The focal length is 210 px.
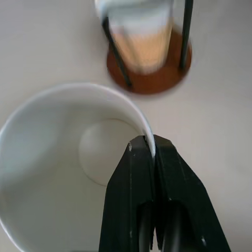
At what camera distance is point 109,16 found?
0.550ft

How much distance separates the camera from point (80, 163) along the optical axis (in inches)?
5.74

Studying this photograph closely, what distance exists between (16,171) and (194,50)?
23.2 centimetres

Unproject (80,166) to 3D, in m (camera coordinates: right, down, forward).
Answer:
(-0.032, 0.029, 0.145)

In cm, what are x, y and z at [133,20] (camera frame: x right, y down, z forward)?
(0.6, -8.3, 16.1)

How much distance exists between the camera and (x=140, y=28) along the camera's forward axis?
0.169 metres

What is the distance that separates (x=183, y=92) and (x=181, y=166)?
185 millimetres

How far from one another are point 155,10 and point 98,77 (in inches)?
4.82

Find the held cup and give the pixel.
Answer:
(55, 163)

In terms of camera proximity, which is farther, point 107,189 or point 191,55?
point 191,55

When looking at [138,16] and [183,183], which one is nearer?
[183,183]

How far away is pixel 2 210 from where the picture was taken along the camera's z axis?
0.265ft

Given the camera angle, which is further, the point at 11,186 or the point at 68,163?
the point at 68,163

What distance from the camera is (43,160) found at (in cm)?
11.3

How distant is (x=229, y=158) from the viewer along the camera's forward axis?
0.695ft

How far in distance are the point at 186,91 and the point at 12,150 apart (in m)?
0.196

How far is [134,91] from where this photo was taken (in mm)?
238

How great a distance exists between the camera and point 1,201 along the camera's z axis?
0.270 feet
